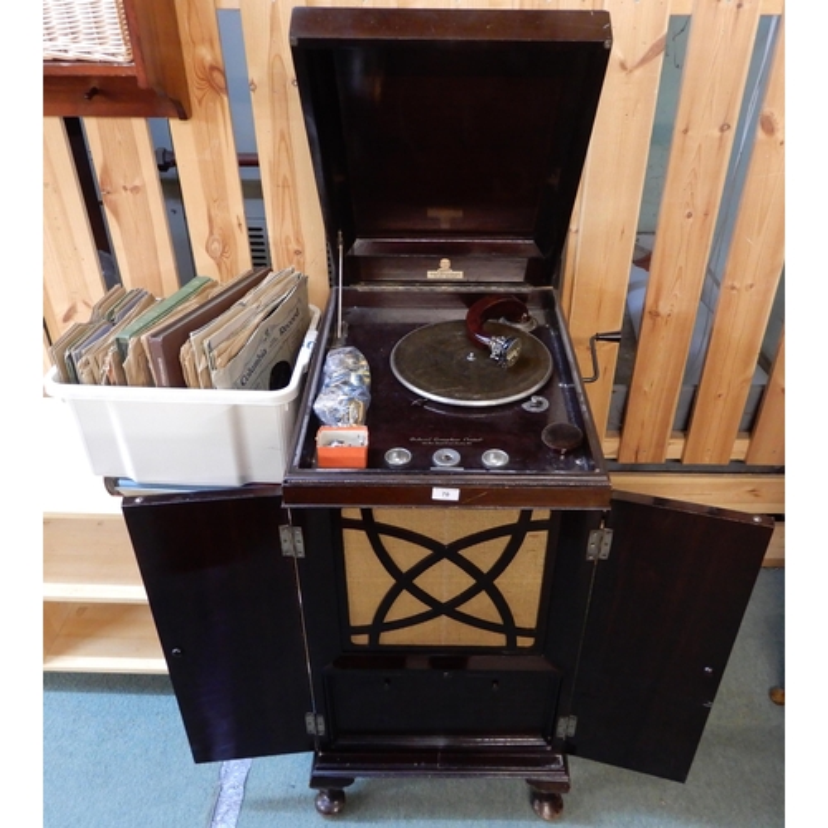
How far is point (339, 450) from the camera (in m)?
0.960
